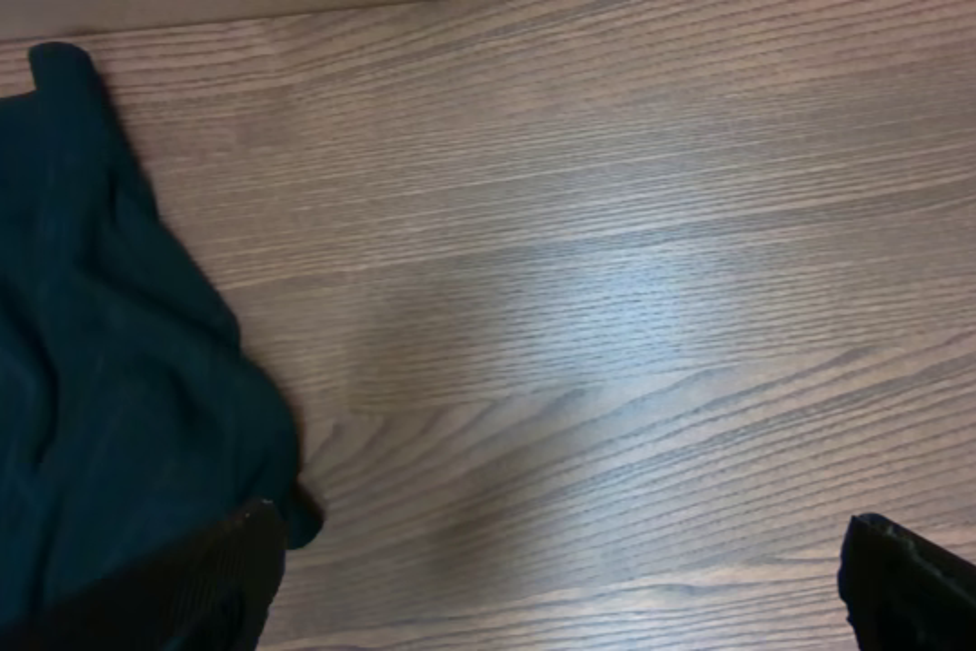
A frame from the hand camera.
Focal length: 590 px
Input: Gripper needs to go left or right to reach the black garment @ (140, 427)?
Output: left
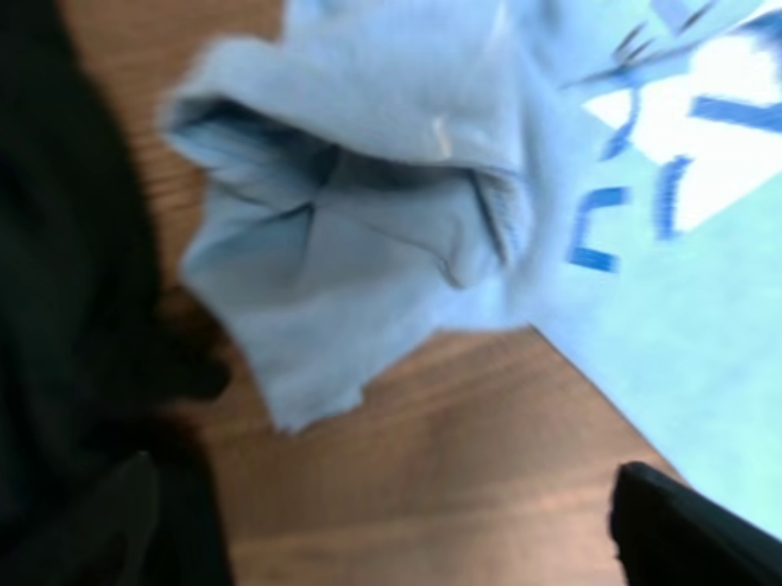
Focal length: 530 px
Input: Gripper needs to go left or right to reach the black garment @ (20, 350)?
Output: left
